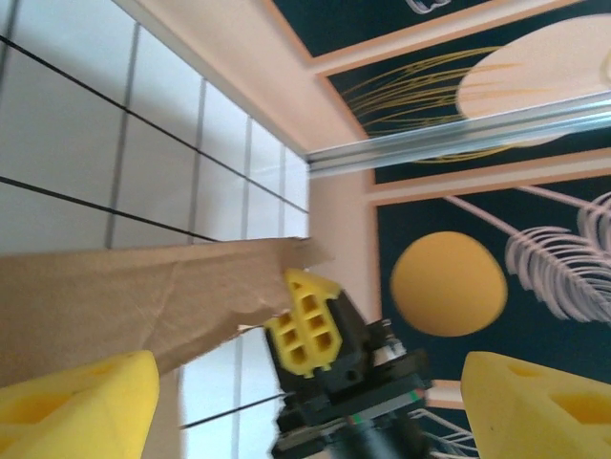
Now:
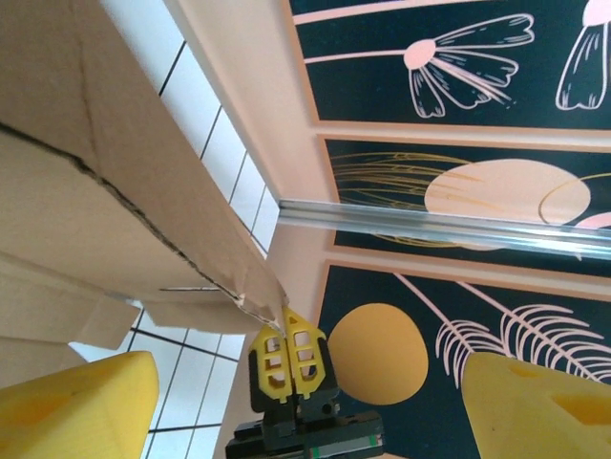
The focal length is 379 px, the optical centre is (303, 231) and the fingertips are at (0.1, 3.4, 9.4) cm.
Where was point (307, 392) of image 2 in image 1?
[326, 363]
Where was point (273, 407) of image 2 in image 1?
[300, 384]
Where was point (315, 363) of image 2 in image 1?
[328, 330]
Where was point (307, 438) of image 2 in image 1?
[342, 407]
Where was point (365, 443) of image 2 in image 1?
[406, 399]
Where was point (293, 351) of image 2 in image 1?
[303, 321]
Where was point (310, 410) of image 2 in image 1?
[334, 381]
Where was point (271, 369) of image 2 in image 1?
[290, 344]
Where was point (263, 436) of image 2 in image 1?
[300, 412]
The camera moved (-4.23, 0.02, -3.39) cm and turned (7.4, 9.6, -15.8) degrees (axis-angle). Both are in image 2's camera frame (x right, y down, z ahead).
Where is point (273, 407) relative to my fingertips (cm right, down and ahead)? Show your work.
Match in image 1: (300, 384)
Lens distortion: small
Without the rotation = (300, 384) rotated by (-7.4, -9.6, 15.8) degrees = (181, 432)
Disparity in x = 181 - 273 = -92 px
Pixels from centre = 181 - 303 = -122 px
Depth = (focal length * move right - pixels from centre * move ahead) / disparity = (379 * (-4.23) - (-122) * (-3.39)) / (-92) = (-1603.17 - 413.58) / (-92) = -2016.75 / (-92) = 21.9 cm
Right of the camera = (x - centre x) * depth / focal length = (273 - 303) * 21.9 / 379 = -1.7 cm
Down from the camera = (y - centre y) * depth / focal length = (407 - 231) * 21.9 / 379 = 10.2 cm
Offset = (right, down, depth) - fingertips = (-1.7, 10.2, 21.9) - (0.1, 3.4, 9.4) = (-1.8, 6.8, 12.5) cm
Would closing now pinch that exact spot? no
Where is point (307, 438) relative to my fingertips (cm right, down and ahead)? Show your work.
Match in image 1: (342, 407)
Lens distortion: small
Without the rotation = (342, 407) rotated by (-7.4, -9.6, 15.8) degrees = (219, 467)
Disparity in x = 219 - 307 = -88 px
Pixels from centre = 219 - 303 = -84 px
Depth = (focal length * move right - pixels from centre * move ahead) / disparity = (379 * (-4.23) - (-84) * (-3.39)) / (-88) = (-1603.17 - 284.76) / (-88) = -1887.93 / (-88) = 21.5 cm
Right of the camera = (x - centre x) * depth / focal length = (307 - 303) * 21.5 / 379 = 0.2 cm
Down from the camera = (y - centre y) * depth / focal length = (438 - 231) * 21.5 / 379 = 11.7 cm
Offset = (right, down, depth) - fingertips = (0.2, 11.7, 21.5) - (0.1, 3.4, 9.4) = (0.1, 8.3, 12.1) cm
Would closing now pinch that exact spot? no
